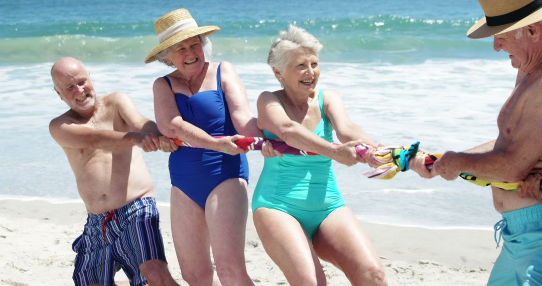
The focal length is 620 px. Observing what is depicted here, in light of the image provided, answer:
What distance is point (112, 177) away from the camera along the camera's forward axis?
406cm

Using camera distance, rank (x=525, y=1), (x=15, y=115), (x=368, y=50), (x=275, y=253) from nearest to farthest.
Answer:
(x=525, y=1), (x=275, y=253), (x=15, y=115), (x=368, y=50)

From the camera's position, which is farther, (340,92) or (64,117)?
(340,92)

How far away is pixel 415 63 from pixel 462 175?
1168 centimetres

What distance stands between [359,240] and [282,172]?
1.98 ft

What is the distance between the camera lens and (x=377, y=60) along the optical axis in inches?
576

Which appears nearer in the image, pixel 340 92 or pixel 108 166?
pixel 108 166

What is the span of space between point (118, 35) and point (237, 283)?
57.0ft

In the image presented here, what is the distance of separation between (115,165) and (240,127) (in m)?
1.00

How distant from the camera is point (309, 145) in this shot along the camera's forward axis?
3.27m

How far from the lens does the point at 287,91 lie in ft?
11.8

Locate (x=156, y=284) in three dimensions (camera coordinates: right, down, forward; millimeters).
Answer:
(-707, 874, 3807)

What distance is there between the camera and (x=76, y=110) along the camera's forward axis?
4.07 meters

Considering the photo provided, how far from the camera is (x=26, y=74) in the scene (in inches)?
531

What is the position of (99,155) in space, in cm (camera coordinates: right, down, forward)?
(-113, 8, 407)

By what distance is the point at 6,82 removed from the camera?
40.8 feet

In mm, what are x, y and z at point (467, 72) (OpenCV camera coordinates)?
(3987, -1441, 12531)

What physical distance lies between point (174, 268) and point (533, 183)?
3.13 meters

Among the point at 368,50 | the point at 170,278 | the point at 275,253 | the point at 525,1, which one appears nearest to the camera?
the point at 525,1

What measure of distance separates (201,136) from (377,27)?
1777 cm

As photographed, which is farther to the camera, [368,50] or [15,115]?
[368,50]

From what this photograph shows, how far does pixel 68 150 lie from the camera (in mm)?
4090

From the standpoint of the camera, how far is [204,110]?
3689 millimetres
